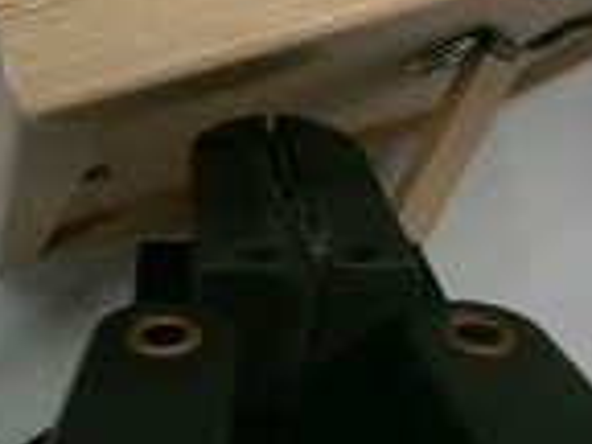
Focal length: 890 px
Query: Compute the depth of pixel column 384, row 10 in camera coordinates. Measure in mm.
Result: Around 63 millimetres.
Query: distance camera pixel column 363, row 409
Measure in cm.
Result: It's 7.9 centimetres away.
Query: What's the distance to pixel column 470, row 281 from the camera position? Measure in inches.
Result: Somewhere near 7.5 inches.
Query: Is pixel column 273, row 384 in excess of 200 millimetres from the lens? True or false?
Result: false
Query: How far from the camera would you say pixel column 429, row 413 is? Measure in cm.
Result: 6.7 centimetres, roughly.
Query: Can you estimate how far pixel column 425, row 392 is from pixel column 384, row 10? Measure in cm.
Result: It comes to 2.8 centimetres.
